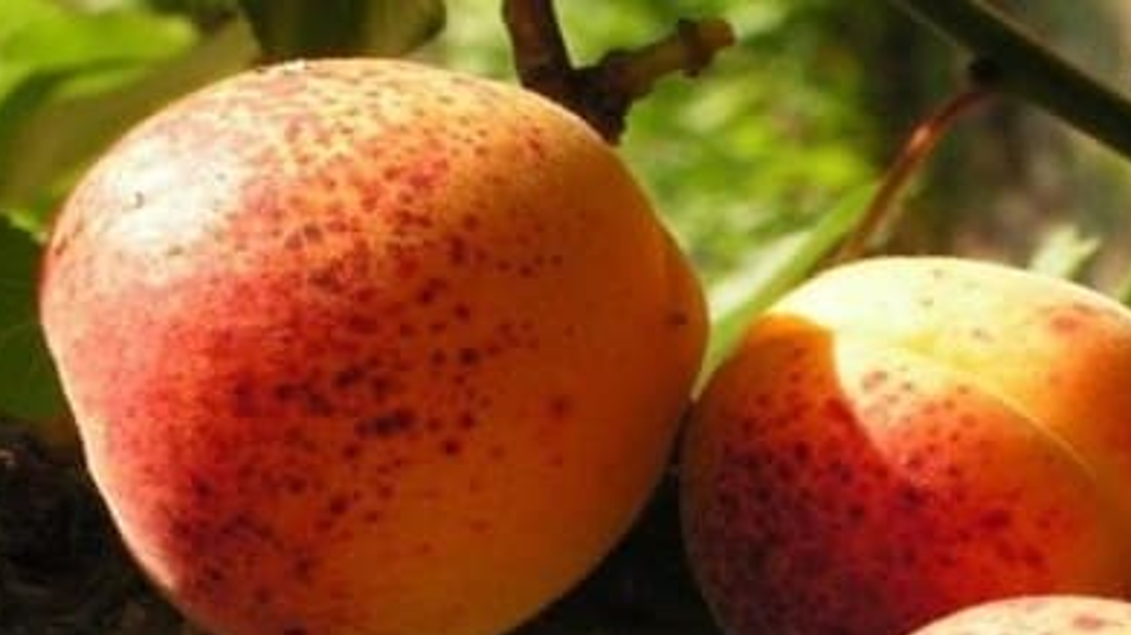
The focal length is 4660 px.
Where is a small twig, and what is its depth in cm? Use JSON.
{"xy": [906, 169], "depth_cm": 46.2}
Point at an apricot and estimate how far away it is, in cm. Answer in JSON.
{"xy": [366, 358], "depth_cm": 35.0}
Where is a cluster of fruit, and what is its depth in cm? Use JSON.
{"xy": [868, 572], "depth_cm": 35.8}
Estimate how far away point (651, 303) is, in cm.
36.6
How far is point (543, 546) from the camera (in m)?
0.361
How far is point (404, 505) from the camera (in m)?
0.353
